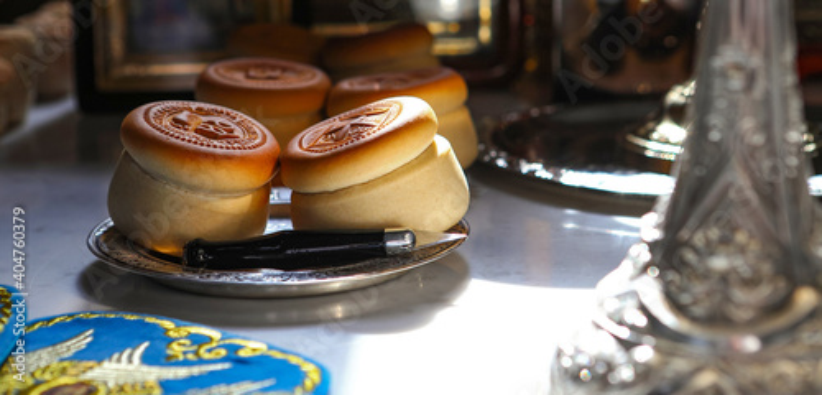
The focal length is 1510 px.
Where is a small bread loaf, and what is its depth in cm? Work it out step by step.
Location: (375, 170)
Edge pixels: (283, 171), (461, 170)
Size in pixels = sqrt((461 - 283)^2 + (171 - 170)^2) = 178 px
Actual size: about 7.4 cm
Distance from the camera = focal length * actual size / size in pixels = 1510 * 7.4 / 178 = 62.8 cm
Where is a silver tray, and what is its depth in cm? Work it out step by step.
Location: (258, 280)
Edge pixels: (91, 250), (456, 247)
Size in pixels = sqrt((456 - 91)^2 + (250 - 247)^2) = 365 px
Actual size: about 14.2 cm
Distance from the camera = focal length * actual size / size in pixels = 1510 * 14.2 / 365 = 58.7 cm
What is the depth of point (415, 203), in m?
0.630
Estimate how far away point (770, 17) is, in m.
0.461
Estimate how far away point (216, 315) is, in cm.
58.7
